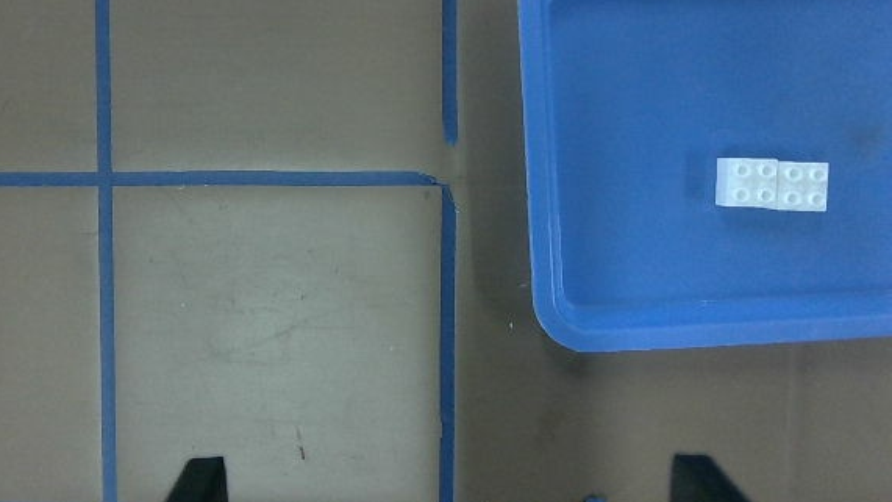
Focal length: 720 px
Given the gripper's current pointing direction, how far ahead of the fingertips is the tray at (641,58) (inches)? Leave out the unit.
13.7
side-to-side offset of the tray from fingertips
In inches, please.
right by 6.0
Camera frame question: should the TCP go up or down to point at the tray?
up
